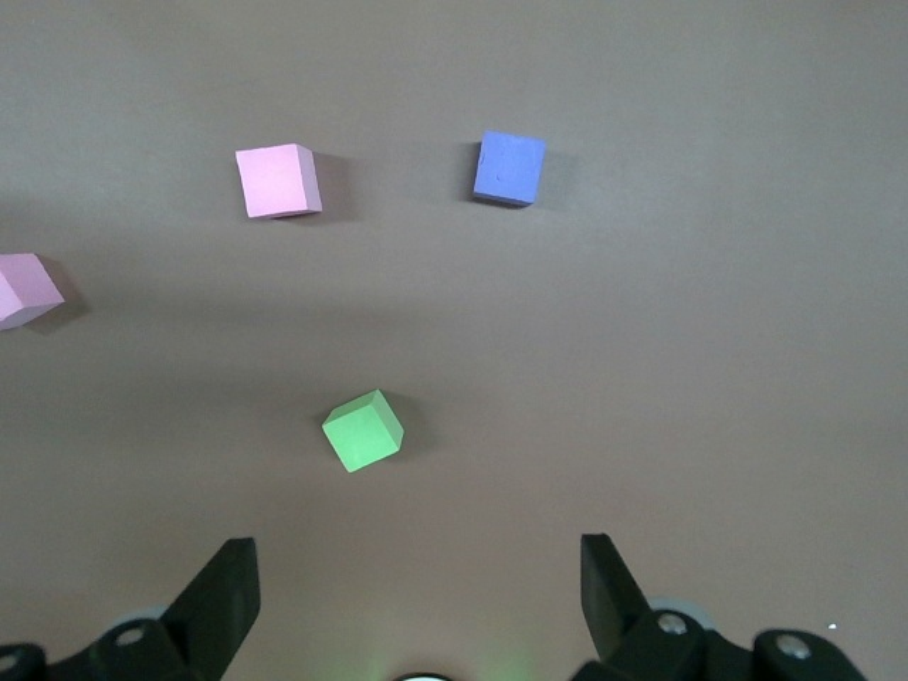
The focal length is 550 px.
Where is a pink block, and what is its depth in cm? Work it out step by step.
Position in the image: (275, 173)
Opposite edges: (243, 186), (316, 176)
Span in the image = sqrt((316 - 243)^2 + (186 - 176)^2) = 74 px
Actual span: about 7.0 cm
Depth = focal length * actual span / span in the image = 550 * 7.0 / 74 = 52.0 cm
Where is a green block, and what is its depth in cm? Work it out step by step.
Position in the image: (363, 432)
Opposite edges: (333, 446), (394, 415)
Span in the image = sqrt((394 - 333)^2 + (446 - 415)^2) = 68 px
Actual span: about 7.1 cm
Depth = focal length * actual span / span in the image = 550 * 7.1 / 68 = 57.4 cm
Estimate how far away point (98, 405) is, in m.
0.634
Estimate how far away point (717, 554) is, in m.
0.653
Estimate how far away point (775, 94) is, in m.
0.557
